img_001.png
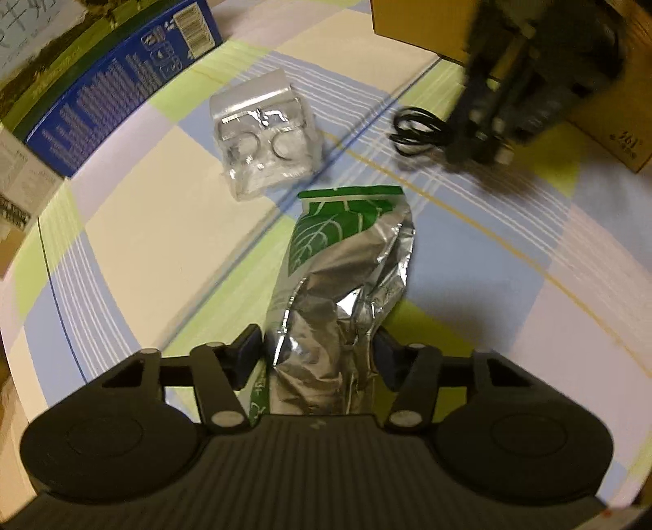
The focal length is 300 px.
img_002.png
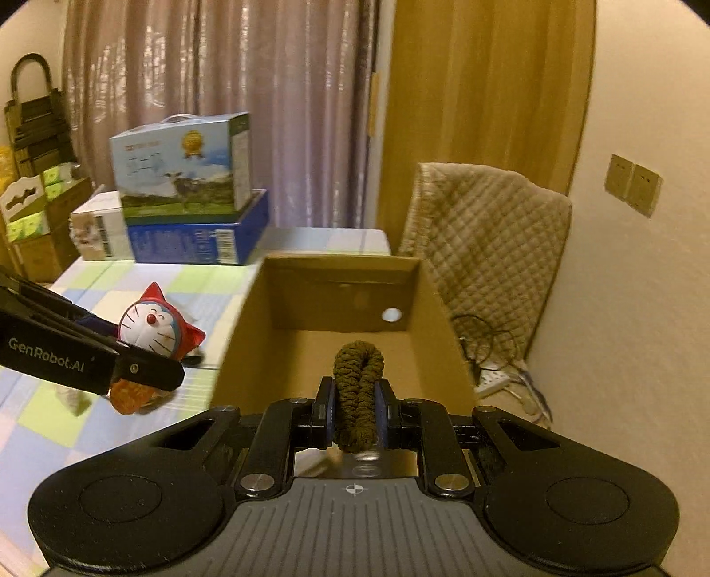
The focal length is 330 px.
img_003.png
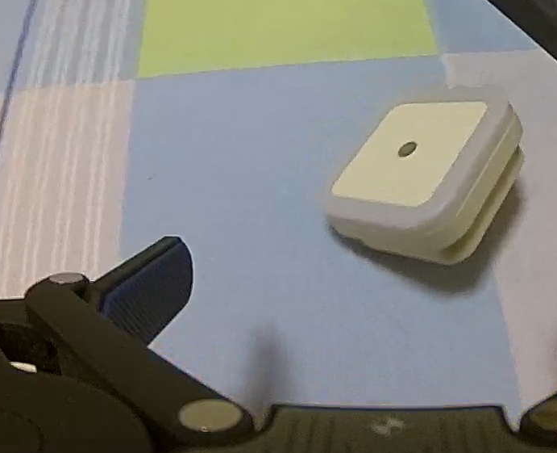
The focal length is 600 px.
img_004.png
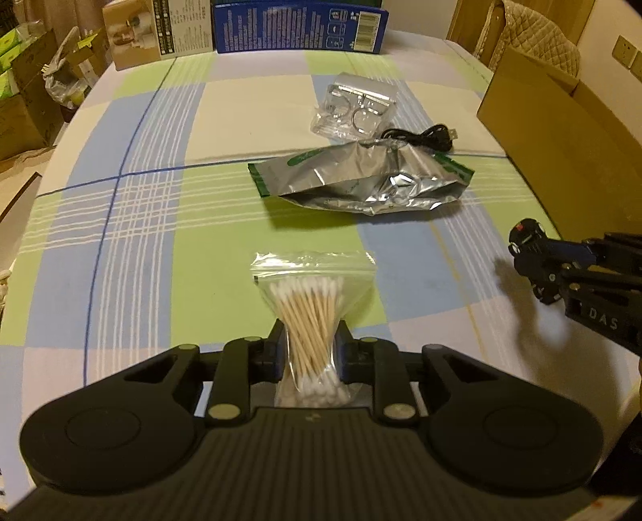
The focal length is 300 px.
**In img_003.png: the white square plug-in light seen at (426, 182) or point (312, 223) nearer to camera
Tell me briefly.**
The white square plug-in light seen at (426, 182) is closer to the camera.

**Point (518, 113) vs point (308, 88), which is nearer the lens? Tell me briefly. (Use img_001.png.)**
Looks like point (518, 113).

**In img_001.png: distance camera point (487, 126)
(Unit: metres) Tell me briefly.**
Point (487, 126) sits about 0.131m away.

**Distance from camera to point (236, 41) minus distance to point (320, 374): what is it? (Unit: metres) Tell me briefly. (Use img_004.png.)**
It's 0.243m deeper.

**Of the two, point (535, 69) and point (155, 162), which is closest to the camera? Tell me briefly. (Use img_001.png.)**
Point (535, 69).

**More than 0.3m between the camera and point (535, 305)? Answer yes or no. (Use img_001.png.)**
no

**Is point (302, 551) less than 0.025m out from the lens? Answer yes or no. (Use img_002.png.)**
no

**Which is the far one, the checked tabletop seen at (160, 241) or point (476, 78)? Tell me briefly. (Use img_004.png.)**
Point (476, 78) is the farther one.

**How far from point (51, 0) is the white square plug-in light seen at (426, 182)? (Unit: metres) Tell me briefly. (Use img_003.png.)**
It's about 0.241m.

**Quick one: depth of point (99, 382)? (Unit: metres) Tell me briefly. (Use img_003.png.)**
It's 0.078m away.

